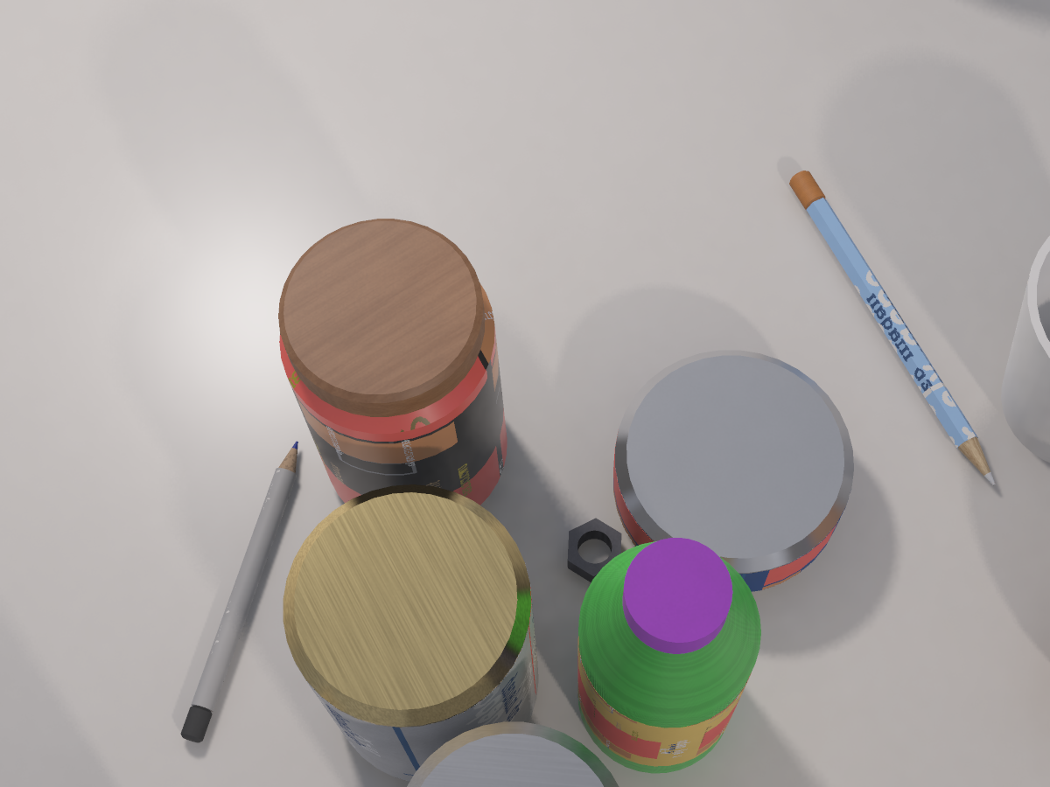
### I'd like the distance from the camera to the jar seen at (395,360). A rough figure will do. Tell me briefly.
It's about 479 millimetres away.

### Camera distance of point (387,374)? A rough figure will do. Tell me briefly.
About 477 millimetres from the camera.

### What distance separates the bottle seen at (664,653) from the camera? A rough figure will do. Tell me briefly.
447 millimetres.

